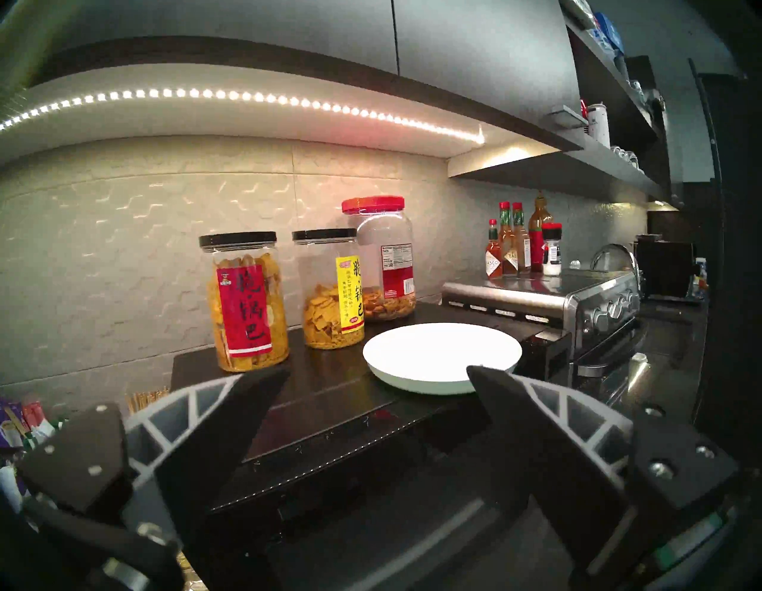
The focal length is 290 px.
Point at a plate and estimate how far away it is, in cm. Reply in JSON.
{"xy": [416, 358], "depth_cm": 36.4}
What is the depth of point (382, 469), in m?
0.22
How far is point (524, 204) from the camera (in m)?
0.99
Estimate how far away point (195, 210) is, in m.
0.46
